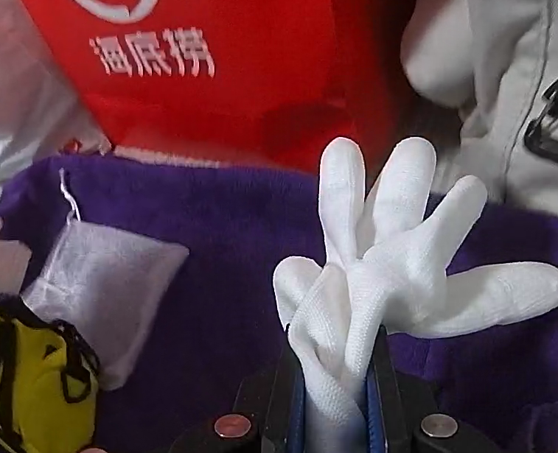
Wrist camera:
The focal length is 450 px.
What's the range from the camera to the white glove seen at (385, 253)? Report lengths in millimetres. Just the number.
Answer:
118
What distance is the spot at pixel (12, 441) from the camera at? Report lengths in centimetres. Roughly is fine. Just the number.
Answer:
19
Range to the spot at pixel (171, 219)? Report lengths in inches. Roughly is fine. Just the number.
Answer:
10
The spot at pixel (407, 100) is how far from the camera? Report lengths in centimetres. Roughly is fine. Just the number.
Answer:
25
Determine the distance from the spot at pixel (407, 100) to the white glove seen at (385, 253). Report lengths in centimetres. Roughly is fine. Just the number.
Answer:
16
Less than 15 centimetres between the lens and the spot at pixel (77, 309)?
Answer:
no
